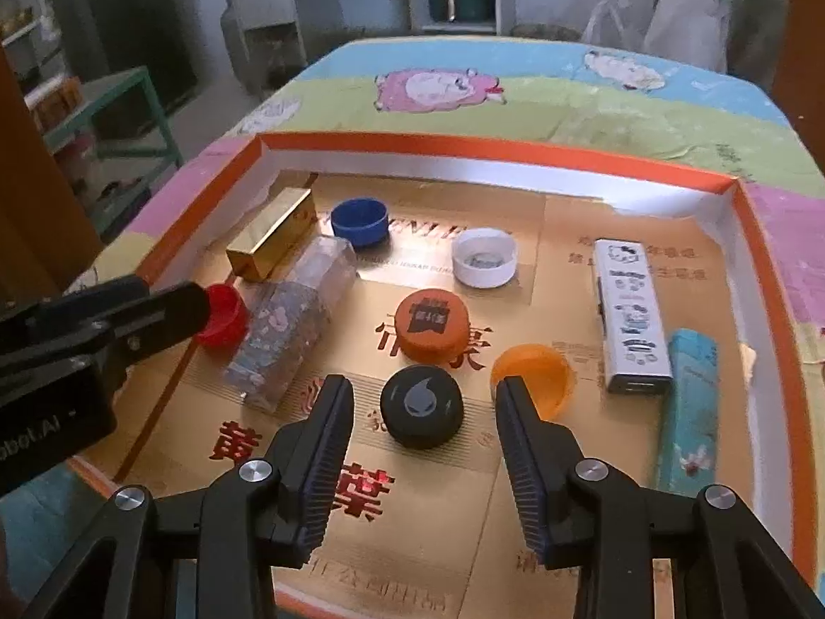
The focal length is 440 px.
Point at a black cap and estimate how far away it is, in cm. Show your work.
Pixel: (422, 400)
Opposite edges: (405, 367), (438, 444)
Apparent span = √((438 − 405)² + (444 − 367)²) = 84 px
Physical span ≈ 3.0 cm
Distance from the camera = focal length × physical span / apparent span = 440 × 3.0 / 84 = 15.7 cm
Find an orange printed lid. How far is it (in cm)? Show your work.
Pixel: (429, 320)
Opposite edges: (395, 326), (468, 326)
Apparent span = 468 − 395 = 73 px
Physical span ≈ 2.8 cm
Distance from the camera = focal length × physical span / apparent span = 440 × 2.8 / 73 = 16.9 cm
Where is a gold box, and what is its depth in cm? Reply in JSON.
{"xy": [288, 215], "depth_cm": 21.9}
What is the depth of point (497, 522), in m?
0.128
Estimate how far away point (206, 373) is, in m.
0.177
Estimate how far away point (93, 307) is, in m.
0.140
